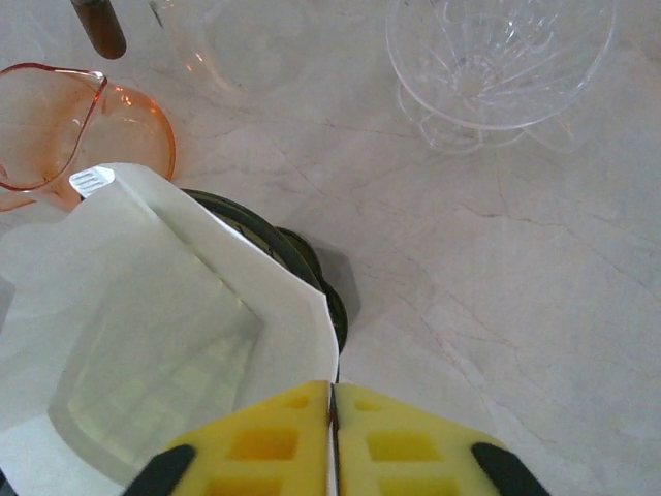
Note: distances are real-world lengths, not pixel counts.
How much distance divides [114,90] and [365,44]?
0.654 ft

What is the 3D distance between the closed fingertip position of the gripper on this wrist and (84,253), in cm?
8.0

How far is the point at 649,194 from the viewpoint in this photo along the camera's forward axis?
0.254 metres

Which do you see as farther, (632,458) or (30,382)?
(632,458)

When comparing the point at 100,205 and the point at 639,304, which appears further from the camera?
the point at 639,304

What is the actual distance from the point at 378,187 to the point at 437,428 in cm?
22.8

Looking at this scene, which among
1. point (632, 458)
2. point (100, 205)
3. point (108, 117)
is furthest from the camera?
point (108, 117)

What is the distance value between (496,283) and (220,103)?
0.237m

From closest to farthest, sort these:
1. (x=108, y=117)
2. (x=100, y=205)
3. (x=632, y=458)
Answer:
(x=100, y=205) → (x=632, y=458) → (x=108, y=117)

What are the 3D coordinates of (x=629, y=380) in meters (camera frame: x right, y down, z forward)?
(0.193, 0.083, 0.255)

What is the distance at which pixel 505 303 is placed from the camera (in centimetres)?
26.8

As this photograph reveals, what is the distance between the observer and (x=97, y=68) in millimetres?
324

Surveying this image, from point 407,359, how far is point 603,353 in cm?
12.4

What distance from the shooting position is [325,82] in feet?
0.954

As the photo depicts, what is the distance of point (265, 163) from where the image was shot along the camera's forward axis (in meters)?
0.298

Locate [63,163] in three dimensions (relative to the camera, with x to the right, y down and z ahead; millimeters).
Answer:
(-211, -69, 323)

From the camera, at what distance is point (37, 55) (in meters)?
0.333

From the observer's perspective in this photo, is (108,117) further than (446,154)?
Yes

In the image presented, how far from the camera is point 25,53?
0.335 meters

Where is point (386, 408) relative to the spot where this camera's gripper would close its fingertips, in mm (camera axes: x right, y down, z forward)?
(10, -5, -17)

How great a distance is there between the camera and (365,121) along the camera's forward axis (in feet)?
0.938

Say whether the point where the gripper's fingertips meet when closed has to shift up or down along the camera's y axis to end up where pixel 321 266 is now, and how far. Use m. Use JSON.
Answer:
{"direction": "up", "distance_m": 0.023}

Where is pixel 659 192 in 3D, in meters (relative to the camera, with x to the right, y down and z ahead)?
(0.210, -0.036, 0.253)

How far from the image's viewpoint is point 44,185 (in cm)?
31.2

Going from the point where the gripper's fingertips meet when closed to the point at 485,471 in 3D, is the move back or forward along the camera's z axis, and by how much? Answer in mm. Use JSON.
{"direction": "back", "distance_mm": 36}

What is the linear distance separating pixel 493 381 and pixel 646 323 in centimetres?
10.1

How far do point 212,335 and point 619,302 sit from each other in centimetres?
25.0
